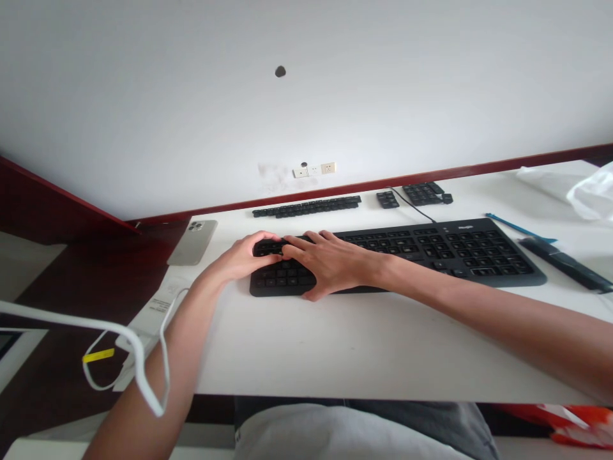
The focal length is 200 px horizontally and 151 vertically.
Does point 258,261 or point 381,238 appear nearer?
point 258,261

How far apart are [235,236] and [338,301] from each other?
0.281 m

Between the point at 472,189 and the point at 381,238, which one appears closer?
the point at 381,238

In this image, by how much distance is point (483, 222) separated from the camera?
0.370m

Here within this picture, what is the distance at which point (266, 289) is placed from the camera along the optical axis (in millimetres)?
335

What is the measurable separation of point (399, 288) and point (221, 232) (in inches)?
15.50

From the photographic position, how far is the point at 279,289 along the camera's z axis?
33.3 centimetres

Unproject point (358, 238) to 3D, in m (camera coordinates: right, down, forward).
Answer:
(0.095, 0.022, 0.384)

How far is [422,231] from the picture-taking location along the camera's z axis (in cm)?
37.5

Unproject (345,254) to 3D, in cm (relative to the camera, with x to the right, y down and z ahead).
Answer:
(5.2, 4.4, 28.1)

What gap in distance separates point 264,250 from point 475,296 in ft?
1.019

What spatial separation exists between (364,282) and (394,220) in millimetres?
211

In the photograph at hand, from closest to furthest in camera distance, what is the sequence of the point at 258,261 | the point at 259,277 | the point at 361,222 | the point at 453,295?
1. the point at 453,295
2. the point at 258,261
3. the point at 259,277
4. the point at 361,222

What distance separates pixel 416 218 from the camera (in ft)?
1.338

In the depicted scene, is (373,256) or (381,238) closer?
(373,256)

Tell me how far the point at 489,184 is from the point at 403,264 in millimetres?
361

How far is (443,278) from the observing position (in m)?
0.240

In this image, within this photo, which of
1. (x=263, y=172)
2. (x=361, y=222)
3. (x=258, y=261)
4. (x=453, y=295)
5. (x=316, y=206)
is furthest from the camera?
(x=263, y=172)

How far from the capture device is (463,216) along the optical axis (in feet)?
1.316

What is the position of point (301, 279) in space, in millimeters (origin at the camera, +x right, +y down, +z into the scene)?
(-10, 111, 338)

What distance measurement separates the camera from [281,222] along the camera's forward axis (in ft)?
1.485

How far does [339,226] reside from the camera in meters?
0.408

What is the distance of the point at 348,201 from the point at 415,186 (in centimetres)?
15.6
